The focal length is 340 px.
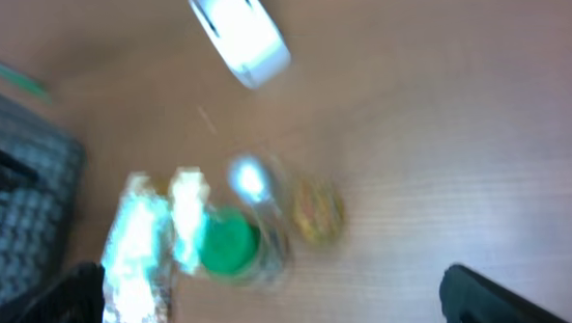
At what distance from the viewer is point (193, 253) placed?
396 mm

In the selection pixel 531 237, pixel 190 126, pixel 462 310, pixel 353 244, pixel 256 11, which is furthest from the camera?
pixel 190 126

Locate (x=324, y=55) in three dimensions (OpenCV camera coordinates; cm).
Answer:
(5.3, -14.5, 45.9)

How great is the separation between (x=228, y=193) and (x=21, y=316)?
0.39 m

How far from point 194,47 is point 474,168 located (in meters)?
0.50

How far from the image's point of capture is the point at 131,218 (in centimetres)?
46.6

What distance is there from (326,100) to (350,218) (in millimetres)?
156

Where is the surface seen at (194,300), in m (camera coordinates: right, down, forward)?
(-0.117, 0.176, 0.426)

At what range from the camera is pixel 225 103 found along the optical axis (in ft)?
1.71

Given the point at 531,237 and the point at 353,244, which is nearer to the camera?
the point at 531,237

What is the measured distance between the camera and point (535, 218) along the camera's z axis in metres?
0.29

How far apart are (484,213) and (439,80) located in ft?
0.49

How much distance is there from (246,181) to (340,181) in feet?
0.55

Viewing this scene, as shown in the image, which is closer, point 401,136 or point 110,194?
point 401,136

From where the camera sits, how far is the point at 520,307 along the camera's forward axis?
0.225 ft

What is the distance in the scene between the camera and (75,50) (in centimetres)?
77.1

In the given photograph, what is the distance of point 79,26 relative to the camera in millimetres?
694

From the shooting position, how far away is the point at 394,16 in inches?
16.80

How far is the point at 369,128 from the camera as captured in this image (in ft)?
1.28

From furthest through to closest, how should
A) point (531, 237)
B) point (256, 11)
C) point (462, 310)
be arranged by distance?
point (256, 11) > point (531, 237) > point (462, 310)

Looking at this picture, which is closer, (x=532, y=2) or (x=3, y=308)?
(x=3, y=308)

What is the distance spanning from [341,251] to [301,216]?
3.56 inches

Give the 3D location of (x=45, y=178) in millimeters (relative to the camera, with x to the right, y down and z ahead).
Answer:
(-420, 29, 574)
